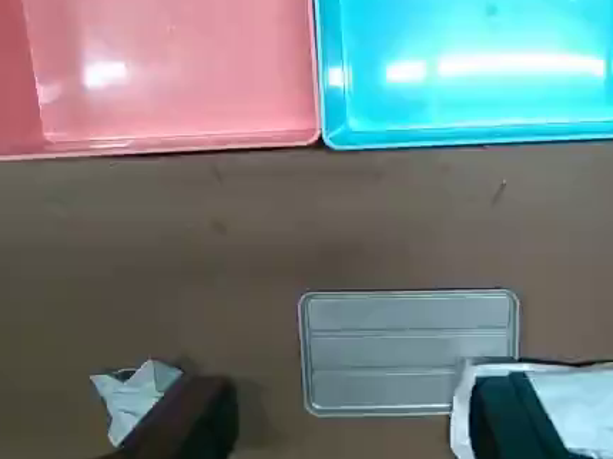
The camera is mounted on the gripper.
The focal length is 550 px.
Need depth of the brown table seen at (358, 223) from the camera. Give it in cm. 58.5 cm from the camera.
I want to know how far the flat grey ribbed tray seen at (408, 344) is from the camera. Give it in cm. Estimated at 60.6 cm.
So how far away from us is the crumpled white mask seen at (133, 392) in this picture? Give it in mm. It's roughly 611 mm from the lens.
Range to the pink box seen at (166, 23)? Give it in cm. About 55.4 cm.
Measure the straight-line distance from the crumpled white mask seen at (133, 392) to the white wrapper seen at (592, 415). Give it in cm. My estimate is 50.8 cm.
